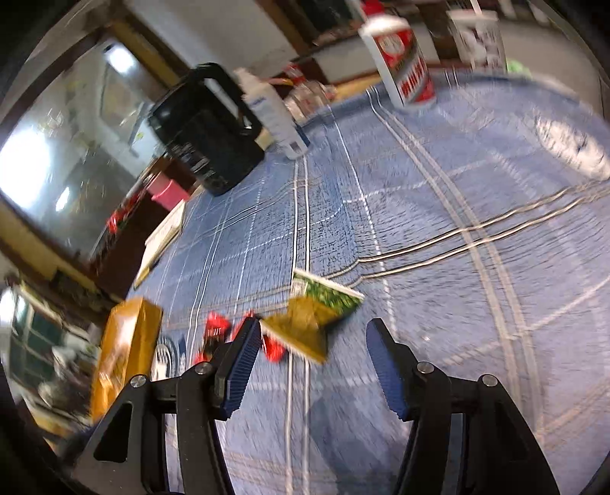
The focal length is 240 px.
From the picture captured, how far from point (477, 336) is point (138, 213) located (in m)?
1.566

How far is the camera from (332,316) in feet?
0.499

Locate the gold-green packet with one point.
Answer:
[317, 316]

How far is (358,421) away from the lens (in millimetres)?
120

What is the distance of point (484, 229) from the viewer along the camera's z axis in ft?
0.464

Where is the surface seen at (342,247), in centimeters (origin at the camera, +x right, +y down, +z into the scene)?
(2.8, -1.3, 20.2)

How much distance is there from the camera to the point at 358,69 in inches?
39.59

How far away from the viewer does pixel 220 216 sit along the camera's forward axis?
0.375 meters

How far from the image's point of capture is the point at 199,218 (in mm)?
430

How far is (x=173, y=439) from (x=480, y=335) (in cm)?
30.9

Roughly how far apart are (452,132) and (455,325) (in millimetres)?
226

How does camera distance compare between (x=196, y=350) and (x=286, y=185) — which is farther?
(x=286, y=185)

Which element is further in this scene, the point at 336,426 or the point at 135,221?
the point at 135,221

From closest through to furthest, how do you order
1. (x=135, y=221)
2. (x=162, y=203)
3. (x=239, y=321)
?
(x=239, y=321)
(x=162, y=203)
(x=135, y=221)

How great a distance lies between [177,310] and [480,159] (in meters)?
0.415

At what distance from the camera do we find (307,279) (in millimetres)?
166

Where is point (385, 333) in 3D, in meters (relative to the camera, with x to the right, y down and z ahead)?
(0.034, 0.033, 0.100)

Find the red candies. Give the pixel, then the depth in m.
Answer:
(214, 331), 0.213 m

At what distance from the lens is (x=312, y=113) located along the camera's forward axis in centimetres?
33.7
